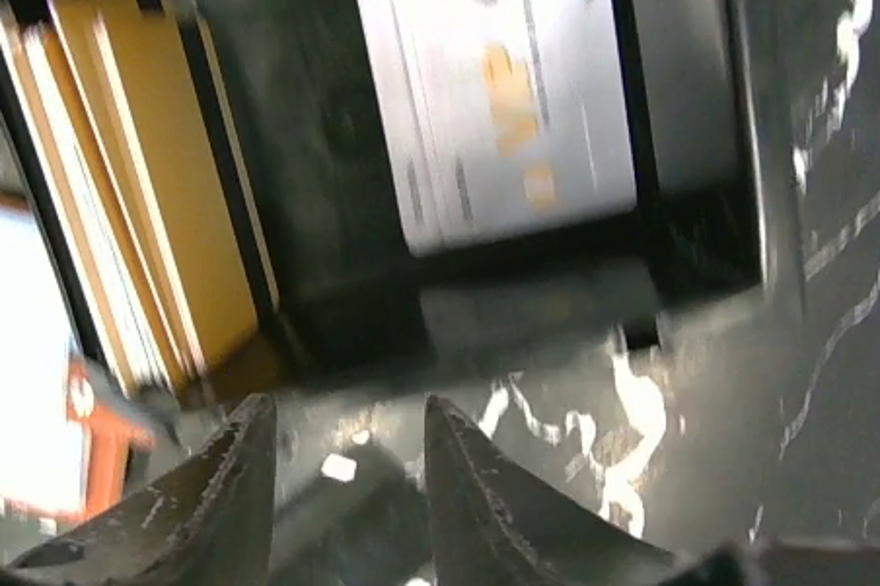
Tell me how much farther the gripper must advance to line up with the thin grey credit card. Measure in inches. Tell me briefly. Close to 4.6 in.
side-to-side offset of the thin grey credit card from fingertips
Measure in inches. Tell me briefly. About 1.4 in right, I think.
